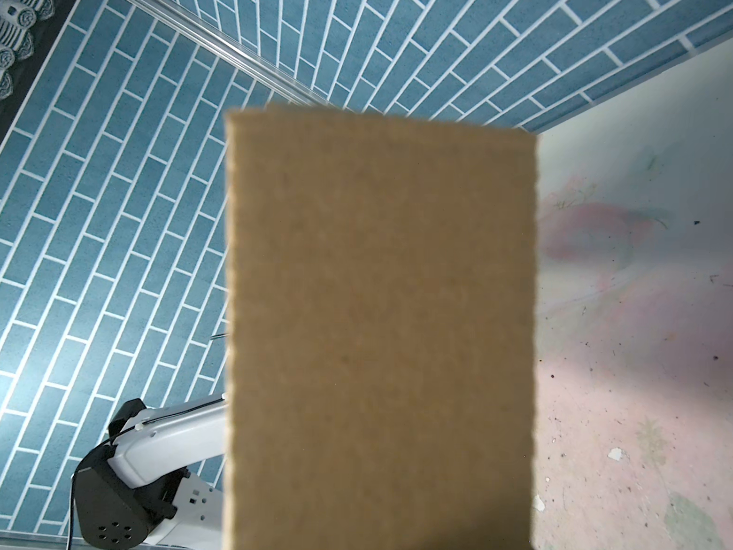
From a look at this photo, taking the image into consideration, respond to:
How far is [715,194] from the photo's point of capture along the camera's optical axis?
26.9cm

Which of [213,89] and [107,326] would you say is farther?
[213,89]

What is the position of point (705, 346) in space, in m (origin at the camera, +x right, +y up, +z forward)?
(0.273, -0.054, 0.235)

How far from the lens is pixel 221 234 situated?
0.752 meters

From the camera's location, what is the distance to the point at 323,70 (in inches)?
27.40

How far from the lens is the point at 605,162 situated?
39.1cm

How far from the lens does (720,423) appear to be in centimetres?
21.1

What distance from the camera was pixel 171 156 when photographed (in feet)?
2.382

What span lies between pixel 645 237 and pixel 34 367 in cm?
101.6

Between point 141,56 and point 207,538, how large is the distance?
837 millimetres

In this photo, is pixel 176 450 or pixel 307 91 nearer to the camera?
pixel 176 450

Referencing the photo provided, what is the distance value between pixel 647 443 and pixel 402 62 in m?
0.609

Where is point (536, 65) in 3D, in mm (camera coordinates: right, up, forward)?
(253, 291, 466)

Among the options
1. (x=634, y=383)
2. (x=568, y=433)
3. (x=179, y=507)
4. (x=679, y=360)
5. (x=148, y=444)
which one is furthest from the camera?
(x=179, y=507)

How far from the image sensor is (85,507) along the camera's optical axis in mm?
333

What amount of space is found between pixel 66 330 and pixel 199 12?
66.0cm

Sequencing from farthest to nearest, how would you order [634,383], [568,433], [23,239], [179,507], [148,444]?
1. [23,239]
2. [179,507]
3. [148,444]
4. [568,433]
5. [634,383]

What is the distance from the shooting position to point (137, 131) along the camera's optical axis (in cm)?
70.8

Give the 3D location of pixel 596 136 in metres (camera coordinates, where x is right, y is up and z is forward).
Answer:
(0.315, 0.176, 0.421)

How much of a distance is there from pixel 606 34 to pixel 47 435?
1131 mm

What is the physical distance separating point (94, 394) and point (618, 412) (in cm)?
90.0

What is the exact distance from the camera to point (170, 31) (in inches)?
28.61

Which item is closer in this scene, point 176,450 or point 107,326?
point 176,450
